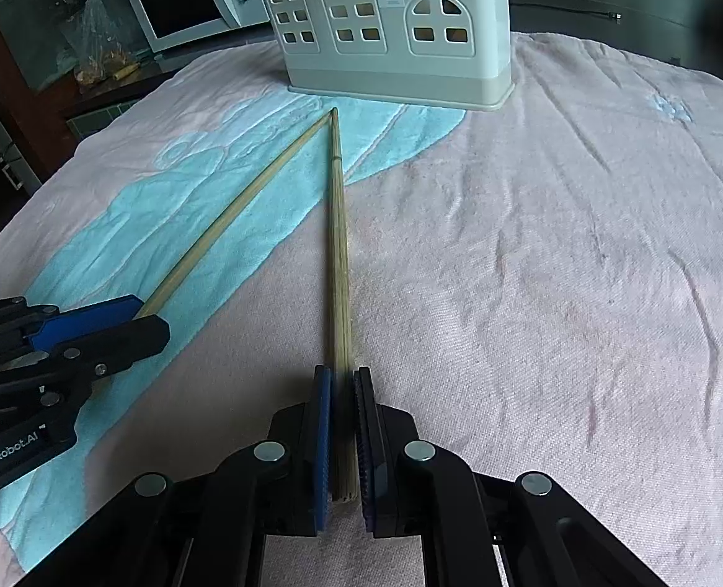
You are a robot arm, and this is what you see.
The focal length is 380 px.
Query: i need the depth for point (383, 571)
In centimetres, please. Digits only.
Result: 8.9
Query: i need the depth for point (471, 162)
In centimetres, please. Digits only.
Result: 19.2
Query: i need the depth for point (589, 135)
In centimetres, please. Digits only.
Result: 19.2
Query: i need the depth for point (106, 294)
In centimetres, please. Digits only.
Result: 18.7
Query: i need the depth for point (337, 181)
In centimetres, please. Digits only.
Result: 19.5
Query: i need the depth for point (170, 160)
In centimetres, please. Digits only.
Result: 26.9
